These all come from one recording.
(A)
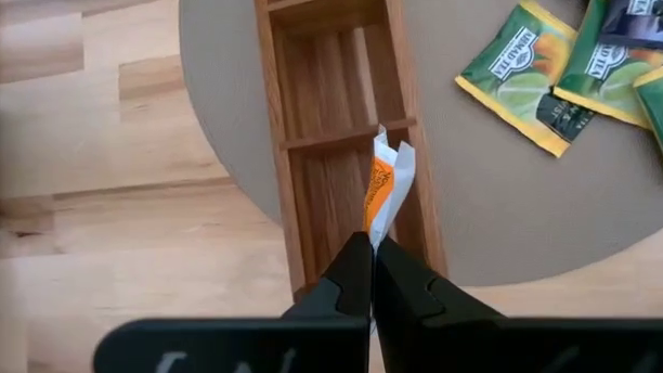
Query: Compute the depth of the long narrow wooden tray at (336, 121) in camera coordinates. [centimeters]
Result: 22.2 cm.
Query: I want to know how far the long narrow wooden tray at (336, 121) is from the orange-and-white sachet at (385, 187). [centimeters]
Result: 12.6 cm.
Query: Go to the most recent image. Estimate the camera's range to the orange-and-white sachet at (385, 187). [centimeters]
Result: 10.3 cm.
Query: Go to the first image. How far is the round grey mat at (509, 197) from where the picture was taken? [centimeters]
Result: 20.8 cm.
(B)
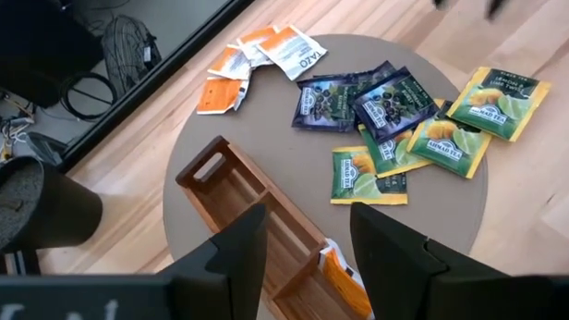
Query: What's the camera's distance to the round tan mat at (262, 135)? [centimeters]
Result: 38.3 cm.
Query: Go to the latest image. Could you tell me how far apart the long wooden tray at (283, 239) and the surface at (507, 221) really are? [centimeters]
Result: 20.8 cm.
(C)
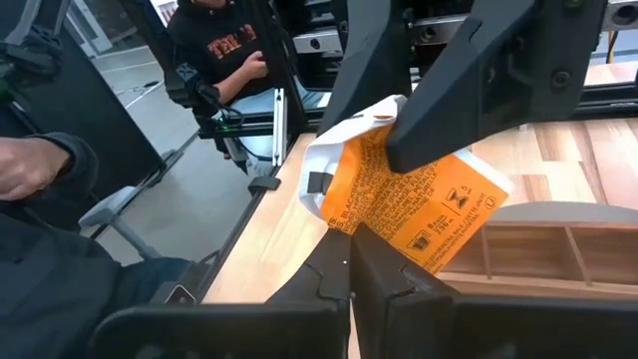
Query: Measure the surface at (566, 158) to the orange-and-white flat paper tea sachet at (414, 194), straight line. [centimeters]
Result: 47.6 cm.
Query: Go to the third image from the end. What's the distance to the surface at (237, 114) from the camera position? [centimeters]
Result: 24.4 cm.
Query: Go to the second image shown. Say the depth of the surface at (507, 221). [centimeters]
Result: 26.3 cm.
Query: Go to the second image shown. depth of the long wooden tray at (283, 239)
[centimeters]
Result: 31.5 cm.
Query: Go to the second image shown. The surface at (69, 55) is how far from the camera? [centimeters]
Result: 194.7 cm.
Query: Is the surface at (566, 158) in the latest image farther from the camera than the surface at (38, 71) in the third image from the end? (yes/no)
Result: Yes.
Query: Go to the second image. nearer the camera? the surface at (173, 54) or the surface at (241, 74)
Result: The surface at (241, 74).
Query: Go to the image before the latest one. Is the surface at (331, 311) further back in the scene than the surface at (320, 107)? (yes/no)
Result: No.
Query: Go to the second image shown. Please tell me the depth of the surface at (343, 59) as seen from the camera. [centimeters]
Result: 38.8 cm.
